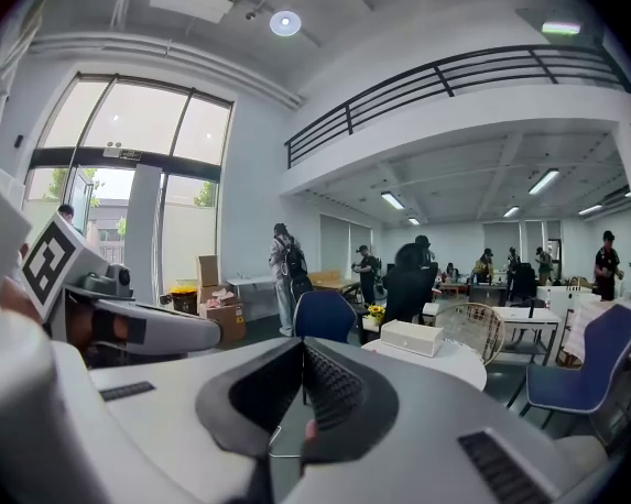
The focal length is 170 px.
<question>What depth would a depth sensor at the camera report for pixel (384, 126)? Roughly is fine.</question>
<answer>175 centimeters</answer>
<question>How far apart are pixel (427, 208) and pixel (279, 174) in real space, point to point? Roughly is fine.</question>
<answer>436 centimeters</answer>
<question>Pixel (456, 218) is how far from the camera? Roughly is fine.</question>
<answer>461 centimeters</answer>
